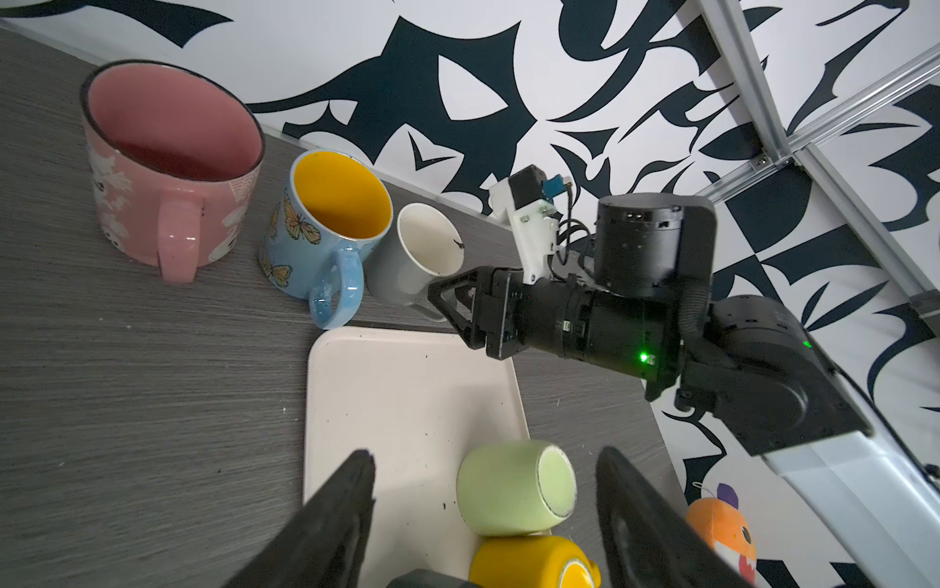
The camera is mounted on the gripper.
Input: Suppose the robot is aiming for the green mug located at x=517, y=486 but is positioned above the blue butterfly mug located at x=305, y=254 by mistake. To fix this, should it move left or right?
Output: right
Input: If I want to set a napkin beside the green mug located at x=517, y=486 on the side away from the pink mug located at x=174, y=137, which side of the green mug located at x=517, y=486 is that in the image, right or left?
Output: right
Input: Gripper yanks the pink mug located at x=174, y=137 sideways, camera view: which way does it go, left or right?
Output: right
Input: Ranking the objects by how close they appear to the image's bottom edge, closest first, does the pink mug located at x=174, y=137 rank above the blue butterfly mug located at x=305, y=254?
Output: no
